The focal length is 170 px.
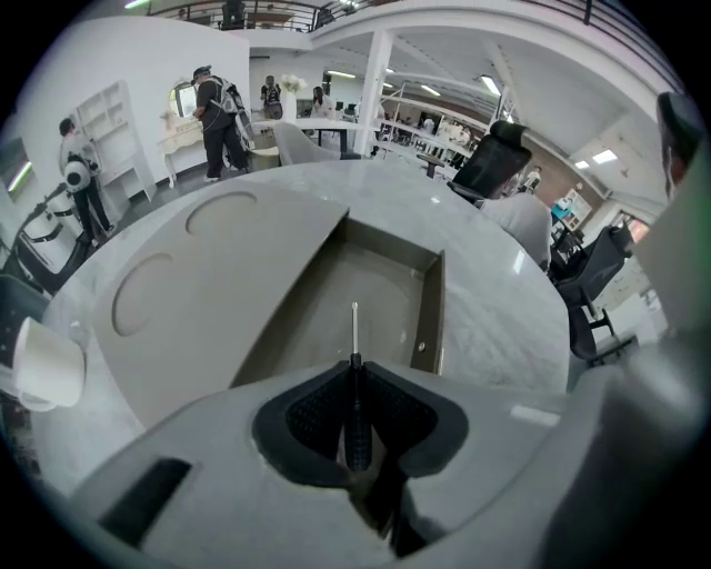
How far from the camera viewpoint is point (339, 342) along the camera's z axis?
0.13 m

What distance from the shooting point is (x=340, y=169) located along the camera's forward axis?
0.36m

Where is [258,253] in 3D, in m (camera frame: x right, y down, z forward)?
(-0.078, -0.020, 0.121)

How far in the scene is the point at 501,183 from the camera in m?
0.77

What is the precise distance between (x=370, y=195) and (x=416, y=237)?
0.430 ft

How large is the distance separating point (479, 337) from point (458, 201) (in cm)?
35.3

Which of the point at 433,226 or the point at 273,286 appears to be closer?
the point at 273,286

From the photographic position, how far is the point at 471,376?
0.14 meters

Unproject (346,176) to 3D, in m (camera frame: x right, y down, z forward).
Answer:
(-0.025, -0.234, 0.344)

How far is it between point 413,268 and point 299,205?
5.70 inches

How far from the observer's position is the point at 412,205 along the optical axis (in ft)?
1.00

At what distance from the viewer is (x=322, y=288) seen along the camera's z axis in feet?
0.52

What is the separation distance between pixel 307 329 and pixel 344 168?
0.40m

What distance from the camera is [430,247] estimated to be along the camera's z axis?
239 millimetres

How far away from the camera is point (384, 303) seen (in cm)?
15.7

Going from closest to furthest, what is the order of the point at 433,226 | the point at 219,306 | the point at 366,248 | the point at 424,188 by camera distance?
the point at 219,306, the point at 366,248, the point at 433,226, the point at 424,188

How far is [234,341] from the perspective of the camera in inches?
3.25

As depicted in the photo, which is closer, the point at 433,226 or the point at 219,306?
the point at 219,306

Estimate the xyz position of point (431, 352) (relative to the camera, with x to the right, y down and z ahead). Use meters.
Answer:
(0.054, 0.054, 0.110)

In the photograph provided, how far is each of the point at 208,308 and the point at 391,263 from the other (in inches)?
6.86

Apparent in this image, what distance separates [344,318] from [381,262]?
0.08 metres

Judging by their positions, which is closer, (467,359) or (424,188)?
(467,359)

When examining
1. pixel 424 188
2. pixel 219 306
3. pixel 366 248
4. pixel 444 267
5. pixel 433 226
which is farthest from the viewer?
pixel 424 188
